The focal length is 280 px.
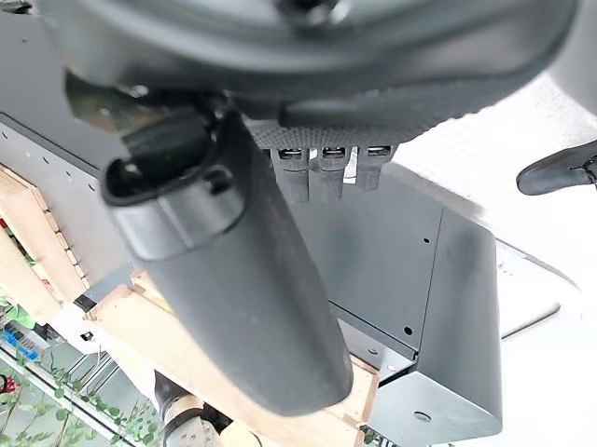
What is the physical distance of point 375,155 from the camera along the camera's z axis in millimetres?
132

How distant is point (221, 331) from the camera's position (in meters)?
0.066

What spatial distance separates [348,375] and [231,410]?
30.5 centimetres

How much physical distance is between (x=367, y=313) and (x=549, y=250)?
1.533ft

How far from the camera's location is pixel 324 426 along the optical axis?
336mm

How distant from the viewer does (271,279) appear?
0.065 meters

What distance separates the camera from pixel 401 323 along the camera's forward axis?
38.0 centimetres

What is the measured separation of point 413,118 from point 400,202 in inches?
21.07

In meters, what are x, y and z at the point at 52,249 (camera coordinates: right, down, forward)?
(-0.511, 0.037, 0.586)

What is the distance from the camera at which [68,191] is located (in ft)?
1.524

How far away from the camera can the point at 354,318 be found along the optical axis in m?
0.368

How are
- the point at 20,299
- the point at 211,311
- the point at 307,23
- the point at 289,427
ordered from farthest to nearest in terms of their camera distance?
the point at 20,299
the point at 289,427
the point at 211,311
the point at 307,23

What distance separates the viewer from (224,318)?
64 mm

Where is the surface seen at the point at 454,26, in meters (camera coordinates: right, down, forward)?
(0.024, -0.030, 0.041)

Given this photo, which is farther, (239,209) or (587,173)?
(587,173)

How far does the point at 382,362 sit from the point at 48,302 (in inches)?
29.50

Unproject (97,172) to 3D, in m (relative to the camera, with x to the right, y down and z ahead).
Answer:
(-0.304, -0.090, 0.429)

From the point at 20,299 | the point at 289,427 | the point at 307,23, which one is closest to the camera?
the point at 307,23

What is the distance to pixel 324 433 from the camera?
1.090ft

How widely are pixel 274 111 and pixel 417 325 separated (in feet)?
1.303

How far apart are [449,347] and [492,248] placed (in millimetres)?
298

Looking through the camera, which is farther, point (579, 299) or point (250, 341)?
point (579, 299)

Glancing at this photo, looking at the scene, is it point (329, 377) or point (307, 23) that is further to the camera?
point (329, 377)
